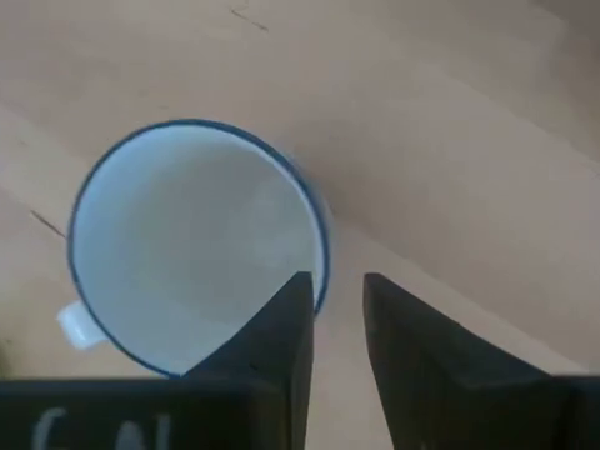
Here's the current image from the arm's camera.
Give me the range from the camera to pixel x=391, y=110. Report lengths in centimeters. 21.0 cm
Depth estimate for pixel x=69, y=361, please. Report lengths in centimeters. 26.6 cm
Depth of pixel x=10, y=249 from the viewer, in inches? 10.3 in
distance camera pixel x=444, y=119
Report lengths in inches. 8.1 in
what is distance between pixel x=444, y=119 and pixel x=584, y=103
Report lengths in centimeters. 6.7 cm
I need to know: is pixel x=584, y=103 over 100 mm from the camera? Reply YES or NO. YES
